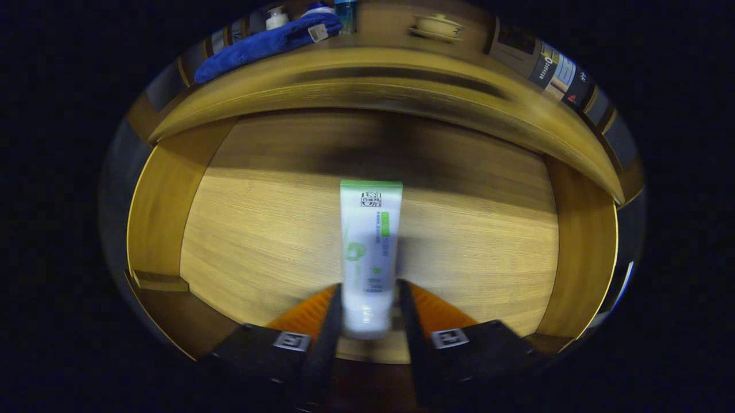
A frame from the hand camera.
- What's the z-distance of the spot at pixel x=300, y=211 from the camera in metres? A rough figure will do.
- 0.16 m
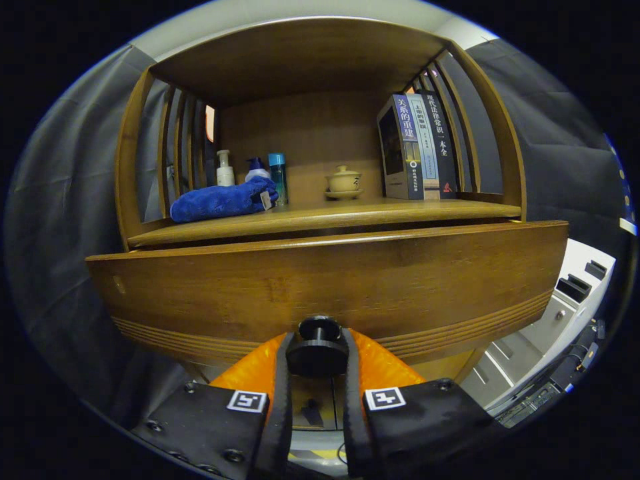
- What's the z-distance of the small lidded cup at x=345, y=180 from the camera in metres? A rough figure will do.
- 0.47 m
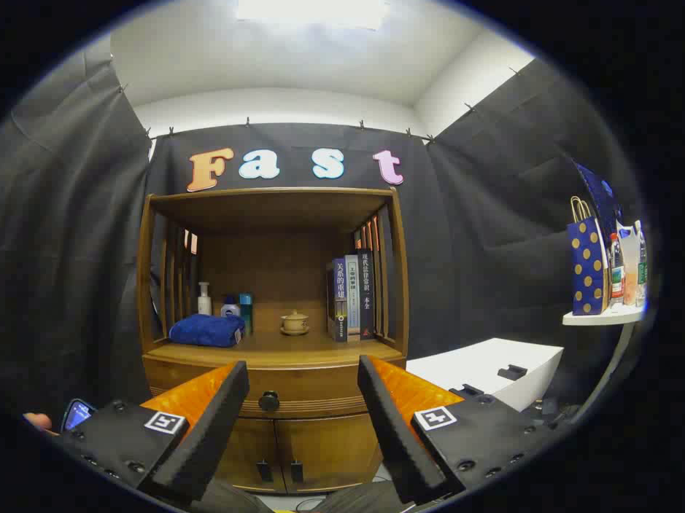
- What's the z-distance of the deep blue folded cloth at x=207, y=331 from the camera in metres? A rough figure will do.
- 0.50 m
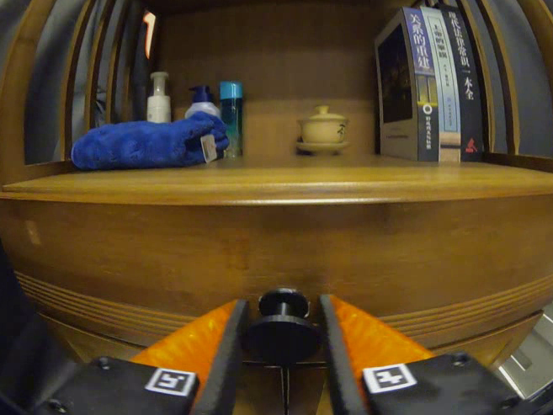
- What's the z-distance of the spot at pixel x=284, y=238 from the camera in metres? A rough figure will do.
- 0.15 m
